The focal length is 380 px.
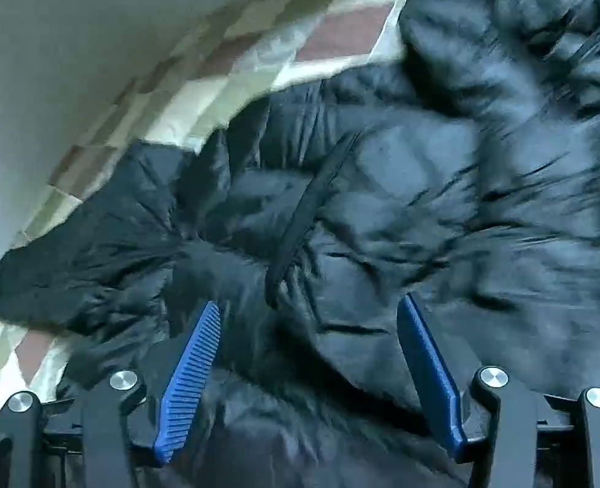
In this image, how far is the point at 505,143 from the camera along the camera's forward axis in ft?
0.542

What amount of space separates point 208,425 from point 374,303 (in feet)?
0.297

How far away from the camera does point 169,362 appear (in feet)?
0.283

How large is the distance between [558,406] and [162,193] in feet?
0.934

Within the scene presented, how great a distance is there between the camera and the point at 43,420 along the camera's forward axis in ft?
0.210

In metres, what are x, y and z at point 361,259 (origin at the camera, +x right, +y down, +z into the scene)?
(0.028, 0.007, 0.174)

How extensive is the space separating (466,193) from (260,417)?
0.135m

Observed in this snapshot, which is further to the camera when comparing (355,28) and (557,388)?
(355,28)

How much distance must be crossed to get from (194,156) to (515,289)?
0.898 feet

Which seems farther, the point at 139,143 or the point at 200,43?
the point at 200,43

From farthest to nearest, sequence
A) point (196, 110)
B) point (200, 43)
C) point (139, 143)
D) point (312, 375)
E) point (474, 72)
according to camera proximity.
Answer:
point (200, 43) > point (196, 110) > point (139, 143) > point (474, 72) > point (312, 375)

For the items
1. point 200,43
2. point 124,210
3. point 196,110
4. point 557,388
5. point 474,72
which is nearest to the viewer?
point 557,388

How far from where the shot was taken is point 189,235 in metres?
0.243

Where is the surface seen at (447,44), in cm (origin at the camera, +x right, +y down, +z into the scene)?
(9.0, -12.1, 19.6)

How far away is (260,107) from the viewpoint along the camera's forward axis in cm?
27.6

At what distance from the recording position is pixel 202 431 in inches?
5.97

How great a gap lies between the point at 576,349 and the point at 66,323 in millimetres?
309

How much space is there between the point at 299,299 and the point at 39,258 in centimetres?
42.7

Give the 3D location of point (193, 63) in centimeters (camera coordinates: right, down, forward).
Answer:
(-17.3, -28.5, 54.2)

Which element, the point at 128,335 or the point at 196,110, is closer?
the point at 128,335

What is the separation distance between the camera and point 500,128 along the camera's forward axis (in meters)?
0.170

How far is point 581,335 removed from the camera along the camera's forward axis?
110mm

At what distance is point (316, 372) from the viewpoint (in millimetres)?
151
